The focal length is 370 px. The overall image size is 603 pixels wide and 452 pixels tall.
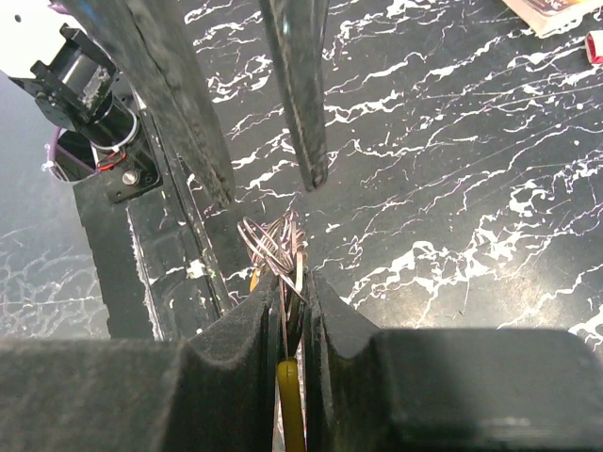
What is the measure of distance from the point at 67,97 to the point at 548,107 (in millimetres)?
515

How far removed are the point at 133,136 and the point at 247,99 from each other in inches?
5.99

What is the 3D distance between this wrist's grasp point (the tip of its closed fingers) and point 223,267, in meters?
0.270

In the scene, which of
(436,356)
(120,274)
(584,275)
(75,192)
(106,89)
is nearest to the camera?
(436,356)

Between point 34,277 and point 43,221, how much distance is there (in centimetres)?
7.2

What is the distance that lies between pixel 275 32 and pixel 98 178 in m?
0.481

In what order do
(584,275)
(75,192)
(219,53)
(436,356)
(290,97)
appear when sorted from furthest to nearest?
(219,53) > (75,192) > (584,275) > (290,97) > (436,356)

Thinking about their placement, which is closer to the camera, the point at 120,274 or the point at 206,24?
the point at 120,274

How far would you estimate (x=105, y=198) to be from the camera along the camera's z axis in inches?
18.08

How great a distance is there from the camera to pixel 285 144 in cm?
44.9

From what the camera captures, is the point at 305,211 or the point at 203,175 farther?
the point at 305,211

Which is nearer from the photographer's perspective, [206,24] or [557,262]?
[557,262]

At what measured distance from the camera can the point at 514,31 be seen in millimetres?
459

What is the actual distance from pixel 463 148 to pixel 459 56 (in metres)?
0.133

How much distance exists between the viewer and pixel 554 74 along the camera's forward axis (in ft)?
1.413

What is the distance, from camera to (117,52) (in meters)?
0.065

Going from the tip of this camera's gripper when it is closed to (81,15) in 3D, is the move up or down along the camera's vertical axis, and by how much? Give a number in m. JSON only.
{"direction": "up", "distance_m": 0.052}

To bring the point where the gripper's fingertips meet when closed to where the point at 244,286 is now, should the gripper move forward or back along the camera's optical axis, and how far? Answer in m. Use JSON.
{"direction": "forward", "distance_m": 0.247}

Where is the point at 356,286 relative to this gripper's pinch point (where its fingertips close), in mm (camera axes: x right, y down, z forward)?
(64, 42, 230)

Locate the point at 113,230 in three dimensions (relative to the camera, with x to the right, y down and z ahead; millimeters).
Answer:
(-226, 1, 442)

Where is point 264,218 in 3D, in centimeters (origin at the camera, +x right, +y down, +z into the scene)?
(-4.3, -1.2, 42.0)

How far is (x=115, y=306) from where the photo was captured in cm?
40.8

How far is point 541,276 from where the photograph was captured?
1.173 ft

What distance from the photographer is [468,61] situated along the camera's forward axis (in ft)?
1.487

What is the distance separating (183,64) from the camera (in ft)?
0.248

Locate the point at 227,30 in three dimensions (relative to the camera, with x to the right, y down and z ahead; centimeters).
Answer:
(-10.7, -28.6, 52.8)

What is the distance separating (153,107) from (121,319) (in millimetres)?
389
